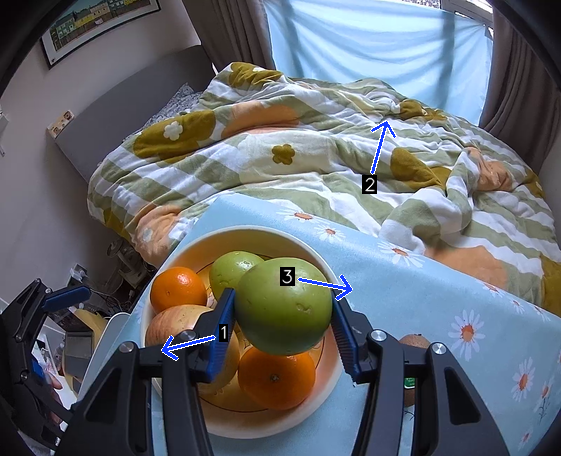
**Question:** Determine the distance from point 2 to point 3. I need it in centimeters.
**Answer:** about 77.6 cm

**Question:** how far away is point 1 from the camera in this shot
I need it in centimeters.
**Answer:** about 6.5 cm

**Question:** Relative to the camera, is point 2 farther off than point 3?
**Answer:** yes

